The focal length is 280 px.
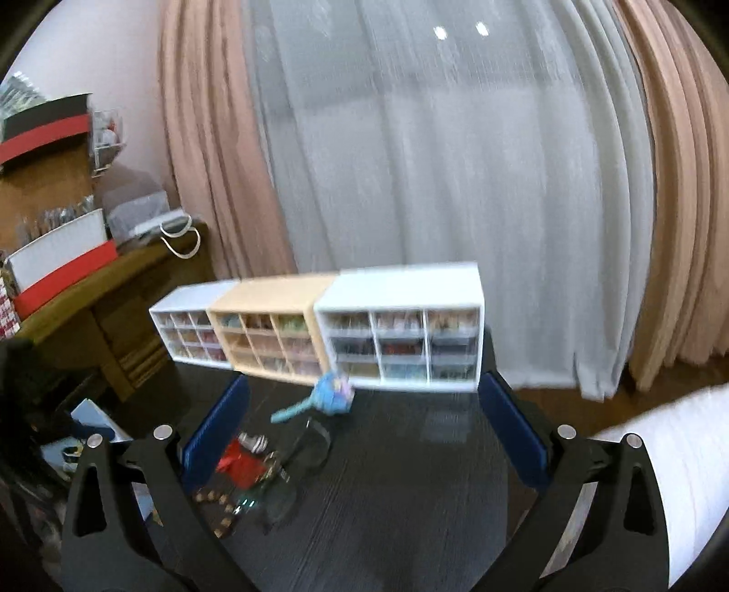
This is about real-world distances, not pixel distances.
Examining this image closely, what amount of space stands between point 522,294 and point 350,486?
762mm

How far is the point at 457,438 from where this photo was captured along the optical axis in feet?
0.80

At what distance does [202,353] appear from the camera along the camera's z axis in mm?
430

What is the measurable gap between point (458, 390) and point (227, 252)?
76.3 centimetres

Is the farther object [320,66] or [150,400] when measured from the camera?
[320,66]

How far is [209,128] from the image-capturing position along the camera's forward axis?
0.63m

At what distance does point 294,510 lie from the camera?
19.3 cm

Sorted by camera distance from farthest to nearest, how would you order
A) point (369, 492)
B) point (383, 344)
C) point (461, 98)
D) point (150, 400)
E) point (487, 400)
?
point (461, 98)
point (150, 400)
point (383, 344)
point (369, 492)
point (487, 400)

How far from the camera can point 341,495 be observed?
207mm

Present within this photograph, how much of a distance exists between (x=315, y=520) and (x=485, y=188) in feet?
2.54

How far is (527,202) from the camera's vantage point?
25.60 inches

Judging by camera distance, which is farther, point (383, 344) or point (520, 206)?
point (520, 206)

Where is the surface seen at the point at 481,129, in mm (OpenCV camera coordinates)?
(303, -431, 597)

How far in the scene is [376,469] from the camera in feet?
0.75

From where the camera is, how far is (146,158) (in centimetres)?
78.4

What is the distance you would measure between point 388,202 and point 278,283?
18.91 inches

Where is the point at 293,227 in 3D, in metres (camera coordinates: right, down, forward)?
(-0.237, -0.217, 0.886)

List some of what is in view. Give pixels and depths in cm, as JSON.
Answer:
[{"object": "eyeglasses", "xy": [281, 501], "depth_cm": 20.3}]
